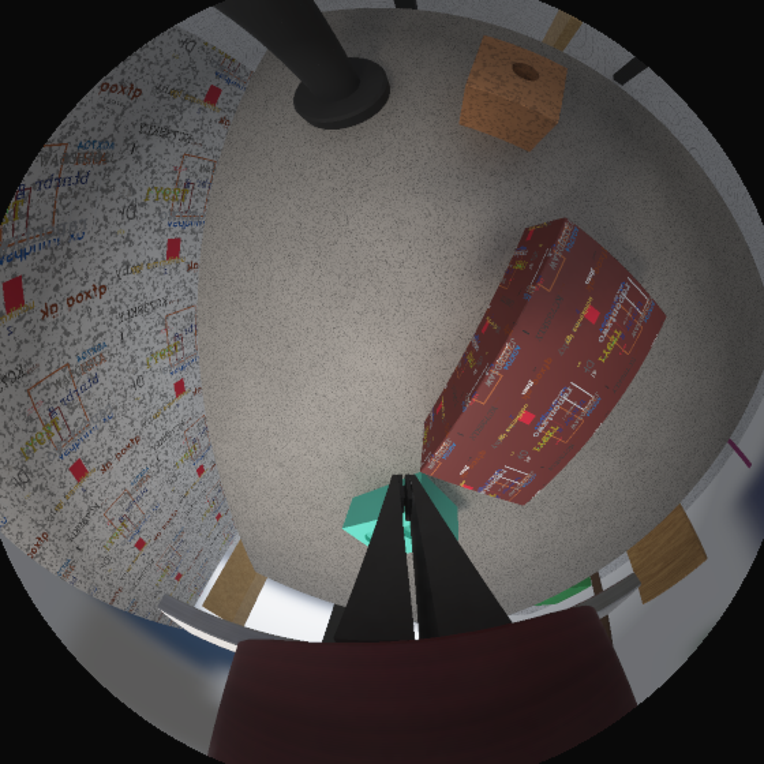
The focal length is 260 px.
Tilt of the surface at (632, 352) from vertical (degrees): 90
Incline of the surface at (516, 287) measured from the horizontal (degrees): 90
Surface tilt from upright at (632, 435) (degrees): 90
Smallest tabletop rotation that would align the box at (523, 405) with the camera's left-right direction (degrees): 69
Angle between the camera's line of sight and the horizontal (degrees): 61
